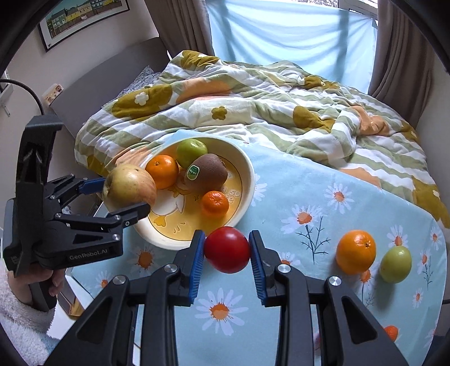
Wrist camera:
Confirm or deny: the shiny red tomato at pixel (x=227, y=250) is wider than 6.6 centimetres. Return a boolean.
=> False
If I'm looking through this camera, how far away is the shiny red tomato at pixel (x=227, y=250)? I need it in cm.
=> 10.3 centimetres
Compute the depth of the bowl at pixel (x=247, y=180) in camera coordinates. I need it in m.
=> 0.244 metres
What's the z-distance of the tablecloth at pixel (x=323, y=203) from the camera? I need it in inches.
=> 9.2 inches
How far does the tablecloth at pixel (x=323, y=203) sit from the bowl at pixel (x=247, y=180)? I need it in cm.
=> 12.3 centimetres
